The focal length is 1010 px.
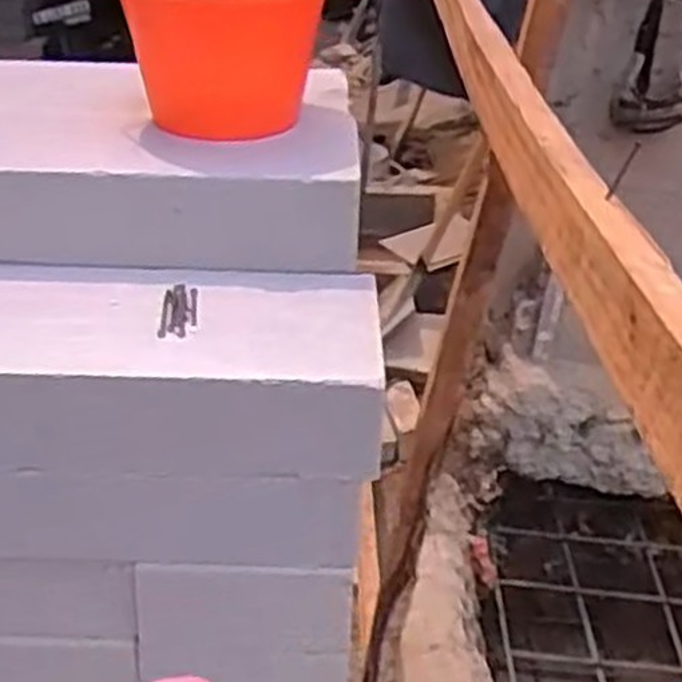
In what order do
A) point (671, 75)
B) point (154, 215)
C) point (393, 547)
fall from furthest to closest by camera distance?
point (671, 75)
point (393, 547)
point (154, 215)

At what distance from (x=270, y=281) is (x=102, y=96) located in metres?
0.33

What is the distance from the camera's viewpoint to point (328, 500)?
0.88 metres

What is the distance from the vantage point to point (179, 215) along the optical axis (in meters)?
0.96

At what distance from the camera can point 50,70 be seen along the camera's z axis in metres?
1.23

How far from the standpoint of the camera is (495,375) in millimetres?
2928

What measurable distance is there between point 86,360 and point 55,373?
0.089 ft

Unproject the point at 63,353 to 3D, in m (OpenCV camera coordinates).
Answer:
(-0.231, 0.010, 0.827)

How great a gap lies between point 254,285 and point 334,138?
179 mm

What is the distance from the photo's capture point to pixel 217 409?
83.3cm

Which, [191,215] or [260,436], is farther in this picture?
[191,215]

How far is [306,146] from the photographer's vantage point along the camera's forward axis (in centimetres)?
103.2

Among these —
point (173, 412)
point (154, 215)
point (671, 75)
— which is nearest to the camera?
point (173, 412)

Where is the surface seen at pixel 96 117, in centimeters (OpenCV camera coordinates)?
(-26.9, -24.7, 108.7)

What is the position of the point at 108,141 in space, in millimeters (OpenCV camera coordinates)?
(-240, -207, 1022)

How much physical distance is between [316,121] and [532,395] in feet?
6.33

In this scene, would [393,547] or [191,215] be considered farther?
[393,547]

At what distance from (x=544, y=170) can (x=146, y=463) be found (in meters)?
0.41

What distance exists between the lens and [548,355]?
9.551 feet

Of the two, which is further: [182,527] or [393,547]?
[393,547]

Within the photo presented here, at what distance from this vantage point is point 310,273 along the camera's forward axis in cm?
99.0

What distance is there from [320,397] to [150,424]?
145 mm

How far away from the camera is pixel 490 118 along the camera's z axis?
96.9 centimetres
